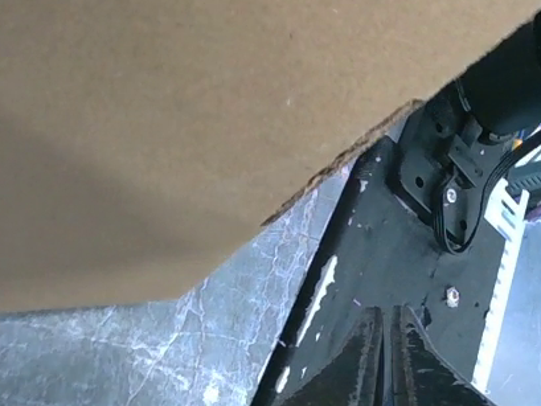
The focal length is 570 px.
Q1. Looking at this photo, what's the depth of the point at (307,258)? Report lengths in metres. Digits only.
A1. 0.256

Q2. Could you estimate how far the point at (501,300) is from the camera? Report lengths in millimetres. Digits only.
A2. 326

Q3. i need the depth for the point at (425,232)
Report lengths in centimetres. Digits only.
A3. 30.3

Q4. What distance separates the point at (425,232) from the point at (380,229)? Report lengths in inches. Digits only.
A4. 1.3

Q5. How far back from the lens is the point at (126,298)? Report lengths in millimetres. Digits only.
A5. 200

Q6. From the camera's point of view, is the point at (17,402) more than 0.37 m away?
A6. nope

